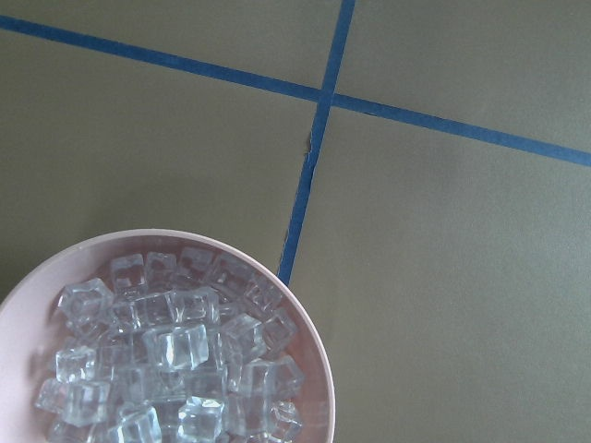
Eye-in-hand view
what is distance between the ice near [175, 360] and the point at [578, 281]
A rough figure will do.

Roughly 0.31m in a straight line.

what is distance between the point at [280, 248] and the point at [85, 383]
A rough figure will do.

Roughly 0.16m in a straight line.

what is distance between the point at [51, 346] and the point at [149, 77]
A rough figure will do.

Roughly 0.21m in a straight line.

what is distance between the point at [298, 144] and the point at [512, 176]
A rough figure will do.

Roughly 0.17m in a straight line.

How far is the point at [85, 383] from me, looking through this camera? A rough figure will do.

Looks like 0.27m.

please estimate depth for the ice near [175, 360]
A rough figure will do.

I'd say 0.27m.

